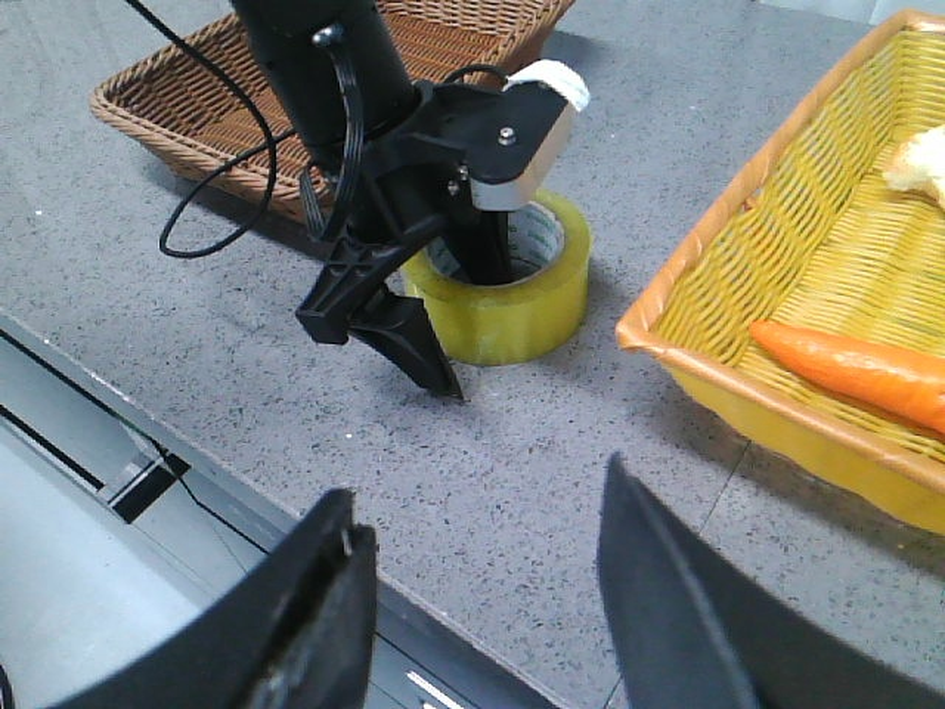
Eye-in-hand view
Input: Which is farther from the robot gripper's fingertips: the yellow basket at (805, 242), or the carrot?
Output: The yellow basket.
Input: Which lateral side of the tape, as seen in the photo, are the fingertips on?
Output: Left.
